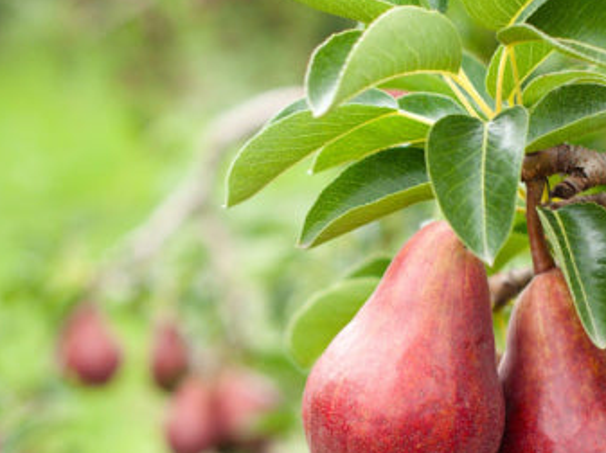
In camera coordinates, the ripe red pear at (x=409, y=390) has a depth of 18.8 in.
Taking depth into account, the ripe red pear at (x=409, y=390) and the pear cluster at (x=497, y=434) are 1.2 in apart.
The pear stem at (x=536, y=229) sits 20.0 in from the camera.
The range from the camera to the pear cluster at (x=497, y=434) is 19.1 in.
The camera's distance to pixel (x=543, y=450) comes out to 19.0 in.
From the viewpoint of this photo, pixel (x=344, y=407) is 18.9 in away.
Along the camera's viewing axis, pixel (x=409, y=126) is 19.8 in out.
